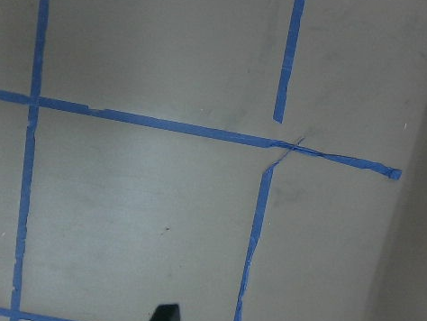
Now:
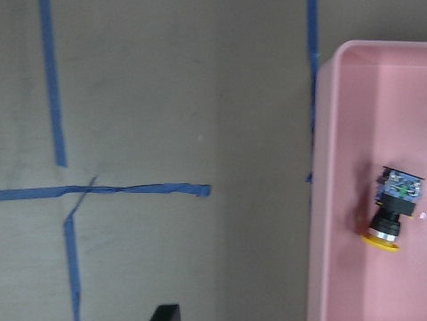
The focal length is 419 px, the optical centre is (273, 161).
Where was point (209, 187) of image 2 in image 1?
[399, 172]
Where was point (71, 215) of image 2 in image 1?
[272, 167]
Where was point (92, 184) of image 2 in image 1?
[298, 144]
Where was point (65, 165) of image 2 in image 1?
[280, 121]
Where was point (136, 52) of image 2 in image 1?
[372, 35]
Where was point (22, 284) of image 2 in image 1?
[211, 218]
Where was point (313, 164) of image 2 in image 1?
out of view
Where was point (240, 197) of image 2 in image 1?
[425, 187]
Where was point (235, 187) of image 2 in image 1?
[423, 177]
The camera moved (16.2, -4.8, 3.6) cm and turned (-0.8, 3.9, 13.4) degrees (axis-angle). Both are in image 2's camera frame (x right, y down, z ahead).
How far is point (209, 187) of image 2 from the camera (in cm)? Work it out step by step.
In image 1: (399, 172)
Lens distortion: small
With the camera's turn undone = (399, 172) rotated by (0.8, -3.9, -13.4) degrees = (367, 140)
Parallax in x = 367 - 209 = 158 px
Pixels from centre = 367 - 273 = 94 px
Depth = (focal length · move right - pixels from centre · move ahead) / parallax = (419 · 16.2 - 94 · 3.6) / 158 = (6787.8 - 338.4) / 158 = 6449.4 / 158 = 40.8 cm
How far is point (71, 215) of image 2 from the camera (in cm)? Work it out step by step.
In image 1: (272, 167)
Lens distortion: small
With the camera's turn undone = (272, 167) rotated by (0.8, -3.9, -13.4) degrees = (244, 165)
Parallax in x = 244 - 71 = 173 px
Pixels from centre = 244 - 273 = -29 px
Depth = (focal length · move right - pixels from centre · move ahead) / parallax = (419 · 16.2 - (-29) · 3.6) / 173 = (6787.8 - (-104.4)) / 173 = 6892.2 / 173 = 39.8 cm
